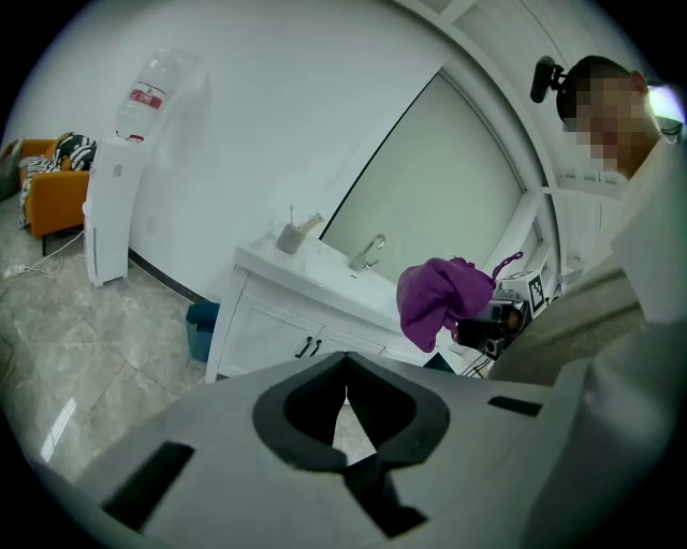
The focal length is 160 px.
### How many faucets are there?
One

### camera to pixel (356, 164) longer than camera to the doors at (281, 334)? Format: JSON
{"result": true}

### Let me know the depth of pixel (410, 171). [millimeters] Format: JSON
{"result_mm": 993}

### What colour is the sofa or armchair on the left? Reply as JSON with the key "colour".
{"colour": "orange"}

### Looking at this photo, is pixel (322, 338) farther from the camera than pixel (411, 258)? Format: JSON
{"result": false}

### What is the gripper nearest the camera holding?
Nothing

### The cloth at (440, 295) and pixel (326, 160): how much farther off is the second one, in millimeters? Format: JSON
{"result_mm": 604}

